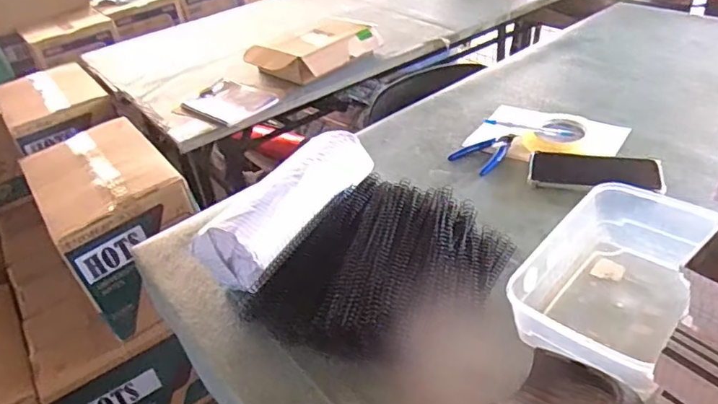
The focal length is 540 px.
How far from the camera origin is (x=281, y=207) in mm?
661

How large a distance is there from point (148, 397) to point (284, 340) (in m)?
0.92

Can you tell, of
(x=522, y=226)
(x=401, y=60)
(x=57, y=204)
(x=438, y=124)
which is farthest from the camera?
(x=401, y=60)

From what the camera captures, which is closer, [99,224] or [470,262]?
[470,262]

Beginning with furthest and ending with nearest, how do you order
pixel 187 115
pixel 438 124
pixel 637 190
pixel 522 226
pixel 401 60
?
pixel 401 60 > pixel 187 115 > pixel 438 124 > pixel 522 226 > pixel 637 190

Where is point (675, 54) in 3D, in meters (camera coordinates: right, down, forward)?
(0.621, -0.289, 1.064)

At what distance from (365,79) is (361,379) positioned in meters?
1.24

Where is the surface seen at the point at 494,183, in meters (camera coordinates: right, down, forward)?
(0.197, -0.027, 0.787)

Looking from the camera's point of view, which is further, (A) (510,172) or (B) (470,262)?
(A) (510,172)

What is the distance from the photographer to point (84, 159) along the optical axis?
4.258 feet

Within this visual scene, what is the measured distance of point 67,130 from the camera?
5.502 ft

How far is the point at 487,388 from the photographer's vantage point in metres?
0.56

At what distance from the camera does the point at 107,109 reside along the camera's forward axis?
1.75 m

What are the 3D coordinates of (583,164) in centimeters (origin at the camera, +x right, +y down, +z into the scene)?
(32.8, -5.4, 79.5)

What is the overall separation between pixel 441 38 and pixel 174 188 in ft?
3.12

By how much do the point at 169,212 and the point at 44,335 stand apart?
478 mm

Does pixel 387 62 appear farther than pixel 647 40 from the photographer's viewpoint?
Yes

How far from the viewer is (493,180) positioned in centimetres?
79.0

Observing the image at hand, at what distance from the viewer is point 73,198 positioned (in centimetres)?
126.4

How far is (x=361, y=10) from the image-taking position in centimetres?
215.7

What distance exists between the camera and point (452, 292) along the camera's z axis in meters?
0.58

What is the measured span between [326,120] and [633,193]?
3.773 feet

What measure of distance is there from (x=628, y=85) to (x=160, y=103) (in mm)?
1232
